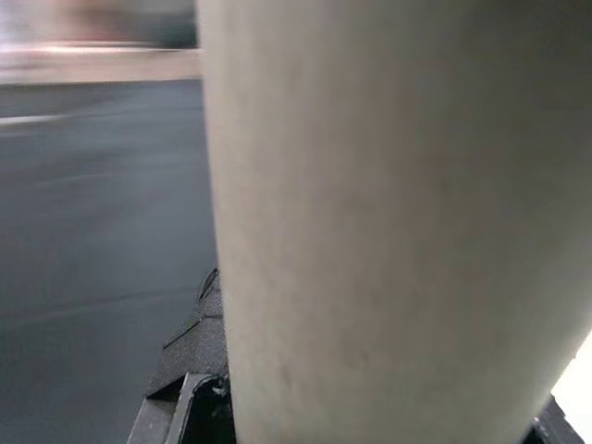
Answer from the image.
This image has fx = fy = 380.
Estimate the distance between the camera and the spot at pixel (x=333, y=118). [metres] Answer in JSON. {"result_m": 0.039}
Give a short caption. Pale object blocking a wrist camera's view
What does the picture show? A large, smooth, beige-grey object fills much of the view close to the camera, with black gripper parts at the bottom and a blurred dark grey surface on the left.
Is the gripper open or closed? Can't tell; it's mostly hidden
